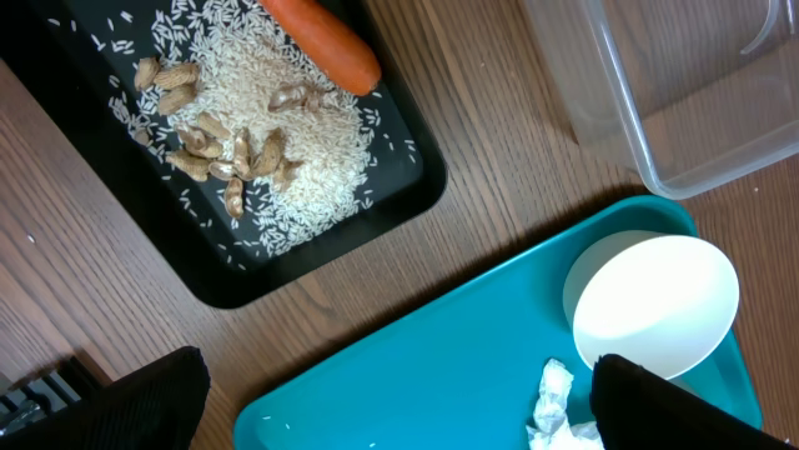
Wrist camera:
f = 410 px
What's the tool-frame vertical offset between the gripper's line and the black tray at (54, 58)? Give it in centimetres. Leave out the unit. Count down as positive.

-5.6

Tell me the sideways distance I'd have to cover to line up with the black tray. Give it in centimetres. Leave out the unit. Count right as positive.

-21.0

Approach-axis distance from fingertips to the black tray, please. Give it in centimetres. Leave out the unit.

19.2

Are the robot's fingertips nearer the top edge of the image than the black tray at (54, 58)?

no

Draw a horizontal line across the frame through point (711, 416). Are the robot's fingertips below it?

no

